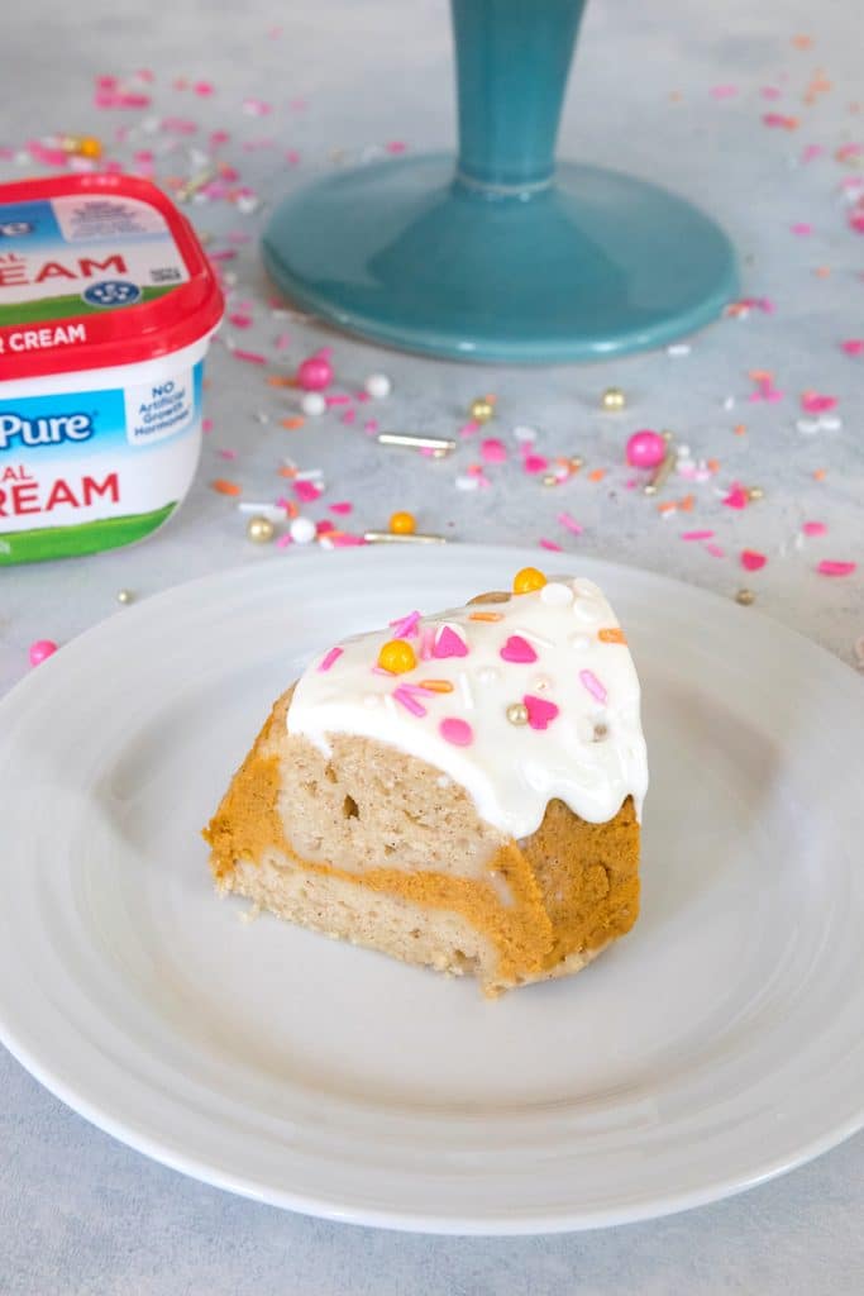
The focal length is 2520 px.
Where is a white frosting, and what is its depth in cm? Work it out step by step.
Location: (485, 696)
Edges: (299, 684), (638, 719)
Size in pixels = sqrt((638 - 299)^2 + (719 - 684)^2) = 341 px
Physical size ≈ 7.4 cm
Distance = focal length * physical size / size in pixels = 2520 * 7.4 / 341 = 54.7 cm
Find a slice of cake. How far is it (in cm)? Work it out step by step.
Location: (453, 790)
Edges: (220, 886), (636, 711)
Size in pixels = sqrt((636 - 220)^2 + (886 - 711)^2) = 451 px
Physical size ≈ 9.9 cm
Distance = focal length * physical size / size in pixels = 2520 * 9.9 / 451 = 55.3 cm
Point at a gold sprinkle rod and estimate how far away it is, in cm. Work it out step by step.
Location: (401, 538)
Edges: (363, 537), (445, 539)
Size in pixels = sqrt((445 - 363)^2 + (539 - 537)^2) = 82 px
Physical size ≈ 2.4 cm
Distance = focal length * physical size / size in pixels = 2520 * 2.4 / 82 = 73.8 cm
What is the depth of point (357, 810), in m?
0.556
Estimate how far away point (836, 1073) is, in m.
0.502
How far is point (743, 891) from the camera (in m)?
0.574
